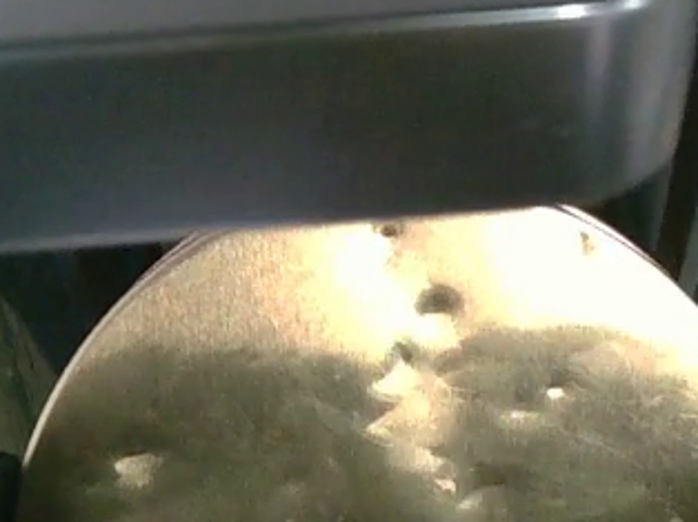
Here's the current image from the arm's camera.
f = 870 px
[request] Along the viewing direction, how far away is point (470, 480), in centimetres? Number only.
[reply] 9.1
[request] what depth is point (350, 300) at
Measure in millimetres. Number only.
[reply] 91
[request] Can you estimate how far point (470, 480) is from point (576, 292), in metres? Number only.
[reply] 0.022
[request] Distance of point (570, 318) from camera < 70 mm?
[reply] No
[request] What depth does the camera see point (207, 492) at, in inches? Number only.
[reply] 3.6
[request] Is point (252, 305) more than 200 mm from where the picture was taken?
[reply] No
